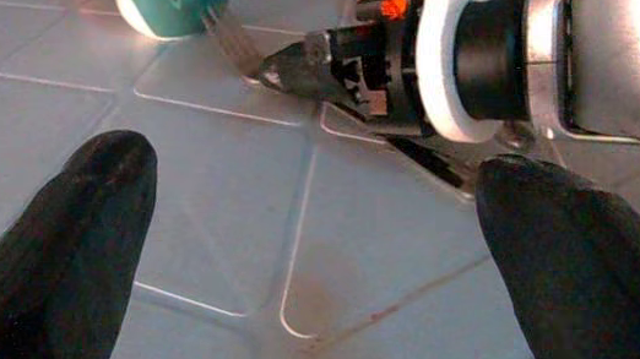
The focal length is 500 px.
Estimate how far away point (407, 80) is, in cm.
19.2
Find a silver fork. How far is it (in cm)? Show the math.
Location: (236, 44)
Edges: (222, 53), (248, 34)
Size in the image = sqrt((248 - 222)^2 + (53 - 34)^2) = 32 px
Real size ≈ 2.1 cm
Depth = focal length * real size / size in the image = 500 * 2.1 / 32 = 32.8 cm
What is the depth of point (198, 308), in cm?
16.5
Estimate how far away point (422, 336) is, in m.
0.156
